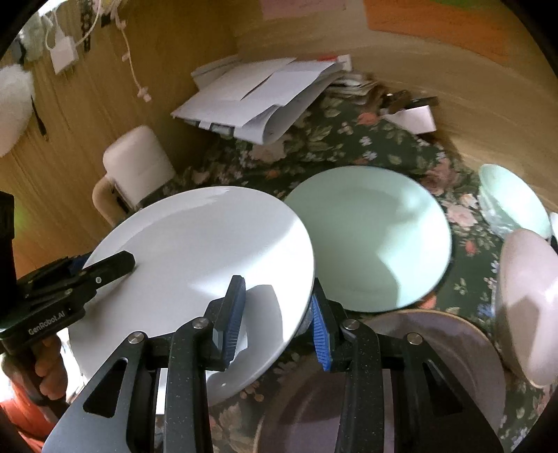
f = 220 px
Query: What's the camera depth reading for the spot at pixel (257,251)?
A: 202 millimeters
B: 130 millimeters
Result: B: 130 millimeters
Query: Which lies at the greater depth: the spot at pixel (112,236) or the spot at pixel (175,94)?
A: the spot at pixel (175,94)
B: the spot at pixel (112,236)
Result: A: the spot at pixel (175,94)
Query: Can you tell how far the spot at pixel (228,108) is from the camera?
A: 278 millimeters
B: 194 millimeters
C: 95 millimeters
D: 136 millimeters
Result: B: 194 millimeters
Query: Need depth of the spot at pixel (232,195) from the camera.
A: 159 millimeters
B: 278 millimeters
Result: A: 159 millimeters
